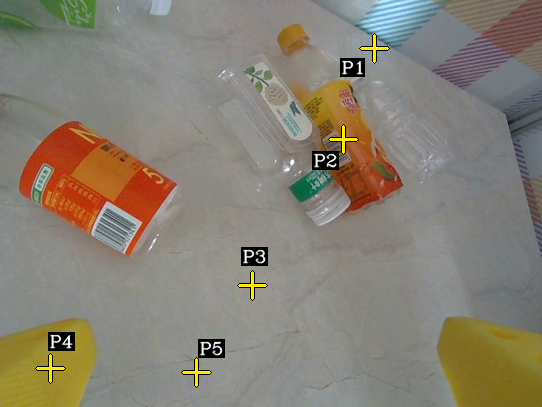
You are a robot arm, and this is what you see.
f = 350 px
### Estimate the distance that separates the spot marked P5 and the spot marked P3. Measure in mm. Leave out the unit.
80

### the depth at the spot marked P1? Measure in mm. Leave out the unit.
509

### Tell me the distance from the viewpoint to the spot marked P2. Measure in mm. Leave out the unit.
336

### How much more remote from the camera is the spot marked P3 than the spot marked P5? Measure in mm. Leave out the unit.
45

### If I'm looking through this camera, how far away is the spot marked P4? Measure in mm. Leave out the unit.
74

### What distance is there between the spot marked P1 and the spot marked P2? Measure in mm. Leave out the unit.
253

